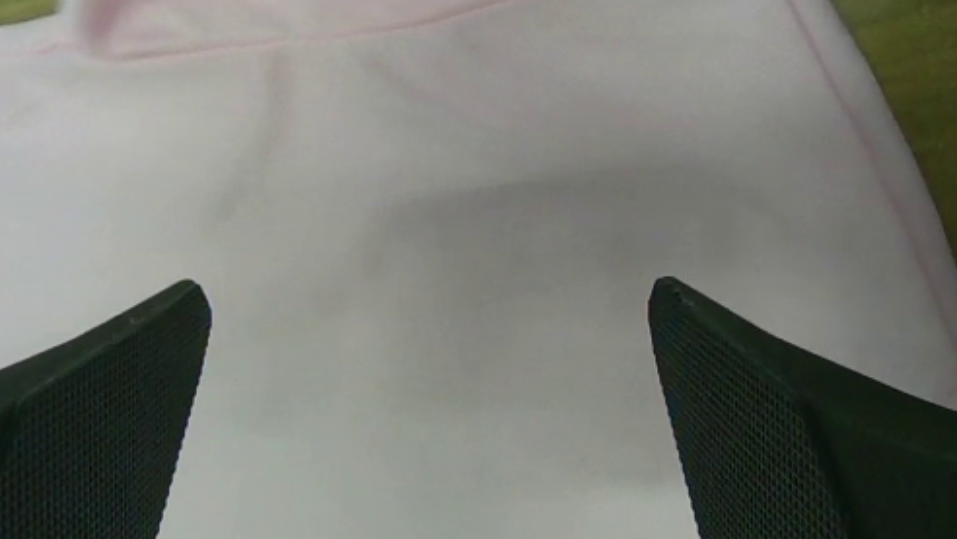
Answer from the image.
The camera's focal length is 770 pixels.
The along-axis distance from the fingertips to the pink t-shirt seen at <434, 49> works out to 7.2 cm.
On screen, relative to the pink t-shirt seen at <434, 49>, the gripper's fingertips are lower.
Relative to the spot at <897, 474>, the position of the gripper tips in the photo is higher.
